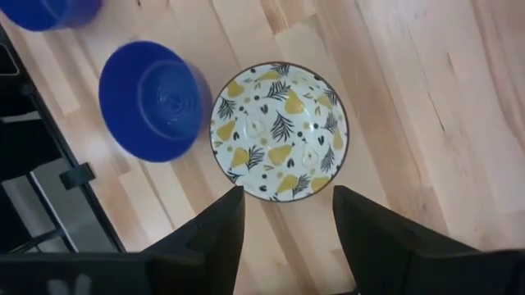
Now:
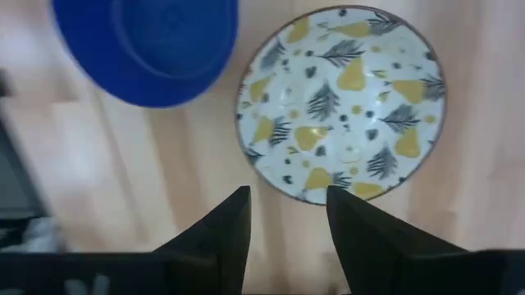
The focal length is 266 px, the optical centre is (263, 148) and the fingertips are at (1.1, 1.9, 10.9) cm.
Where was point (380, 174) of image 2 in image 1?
[326, 167]
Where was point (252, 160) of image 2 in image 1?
[232, 180]
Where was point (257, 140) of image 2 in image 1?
[235, 165]
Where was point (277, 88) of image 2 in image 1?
[243, 126]
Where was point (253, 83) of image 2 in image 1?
[219, 129]
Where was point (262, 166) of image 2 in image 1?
[241, 183]
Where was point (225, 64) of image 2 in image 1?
[200, 121]
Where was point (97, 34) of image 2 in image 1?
[131, 125]
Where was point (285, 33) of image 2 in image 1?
[224, 93]
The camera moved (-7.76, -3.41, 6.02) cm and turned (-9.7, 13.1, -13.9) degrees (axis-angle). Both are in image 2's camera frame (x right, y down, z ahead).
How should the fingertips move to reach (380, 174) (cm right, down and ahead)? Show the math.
In image 1: (326, 167)
Lens distortion: small
Without the rotation = (326, 167) rotated by (9.7, -13.1, 13.9) degrees = (264, 129)
Shift in x = 264 - 380 = -116 px
Pixels from centre = 264 - 263 = 1 px
Depth = (focal length × move right - pixels from centre × move ahead) / shift = (266 × (-7.76) - 1 × 6.02) / (-116) = (-2064.16 - 6.02) / (-116) = -2070.18 / (-116) = 17.8 cm
Right of the camera = (x - centre x) × depth / focal length = (380 - 263) × 17.8 / 266 = 7.8 cm
Down from the camera = (y - centre y) × depth / focal length = (174 - 148) × 17.8 / 266 = 1.7 cm
From the fingertips = (right, down, depth) - fingertips = (7.8, 1.7, 17.8) - (1.1, 1.9, 10.9) = (6.7, -0.2, 6.9) cm
Would closing now pinch that exact spot? no
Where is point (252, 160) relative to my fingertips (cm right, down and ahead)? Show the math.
In image 1: (232, 180)
Lens distortion: small
Without the rotation = (232, 180) rotated by (9.7, -13.1, 13.9) degrees = (166, 119)
Shift in x = 166 - 252 = -86 px
Pixels from centre = 166 - 263 = -97 px
Depth = (focal length × move right - pixels from centre × move ahead) / shift = (266 × (-7.76) - (-97) × 6.02) / (-86) = (-2064.16 - (-583.94)) / (-86) = -1480.22 / (-86) = 17.2 cm
Right of the camera = (x - centre x) × depth / focal length = (252 - 263) × 17.2 / 266 = -0.7 cm
Down from the camera = (y - centre y) × depth / focal length = (160 - 148) × 17.2 / 266 = 0.8 cm
From the fingertips = (right, down, depth) - fingertips = (-0.7, 0.8, 17.2) - (1.1, 1.9, 10.9) = (-1.8, -1.1, 6.3) cm
Would closing now pinch that exact spot? no
